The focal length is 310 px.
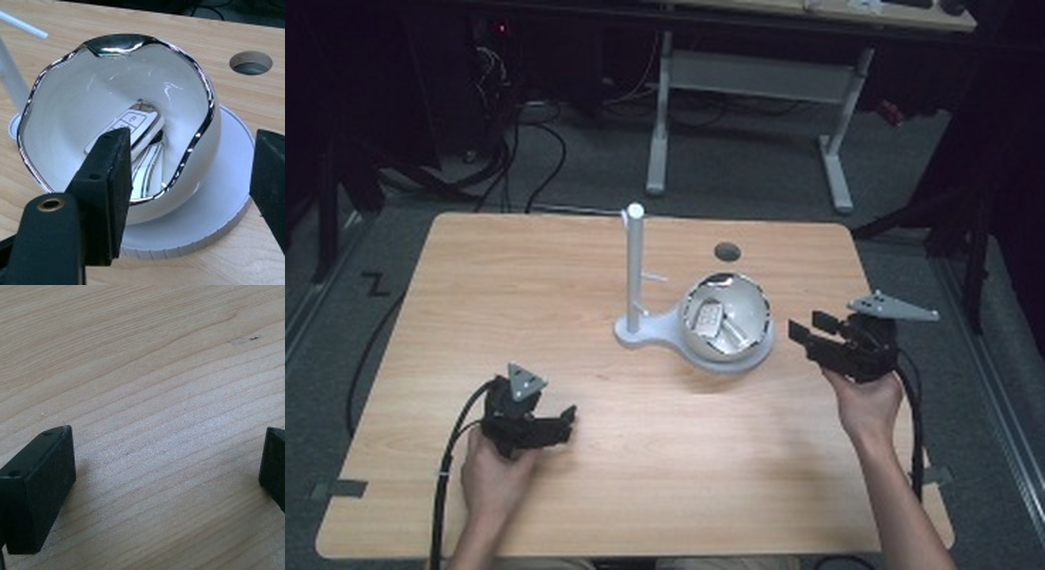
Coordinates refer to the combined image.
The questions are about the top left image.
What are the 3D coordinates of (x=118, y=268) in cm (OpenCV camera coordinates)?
(-1.7, 9.2, 22.4)

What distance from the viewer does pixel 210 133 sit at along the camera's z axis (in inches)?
7.22

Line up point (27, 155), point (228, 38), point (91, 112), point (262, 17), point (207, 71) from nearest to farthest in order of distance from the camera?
point (27, 155) → point (91, 112) → point (207, 71) → point (228, 38) → point (262, 17)

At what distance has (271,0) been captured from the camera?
5.586 feet

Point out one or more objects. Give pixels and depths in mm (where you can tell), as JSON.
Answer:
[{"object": "white key fob", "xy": [129, 125]}, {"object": "white bowl", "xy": [80, 107], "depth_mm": 261}]

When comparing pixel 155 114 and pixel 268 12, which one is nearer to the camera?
pixel 155 114

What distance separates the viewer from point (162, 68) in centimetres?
23.8

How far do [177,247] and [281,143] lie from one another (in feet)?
0.47

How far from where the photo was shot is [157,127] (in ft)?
0.83

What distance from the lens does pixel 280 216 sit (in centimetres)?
8.4

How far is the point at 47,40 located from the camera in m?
0.48

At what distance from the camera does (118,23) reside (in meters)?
0.47

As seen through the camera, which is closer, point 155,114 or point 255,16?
point 155,114

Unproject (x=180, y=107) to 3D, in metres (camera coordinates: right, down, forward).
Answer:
(0.032, -0.029, 0.252)

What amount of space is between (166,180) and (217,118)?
0.06 metres

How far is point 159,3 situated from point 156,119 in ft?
4.66

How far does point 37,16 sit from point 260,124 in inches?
17.14

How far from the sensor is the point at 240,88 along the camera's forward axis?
32.9cm
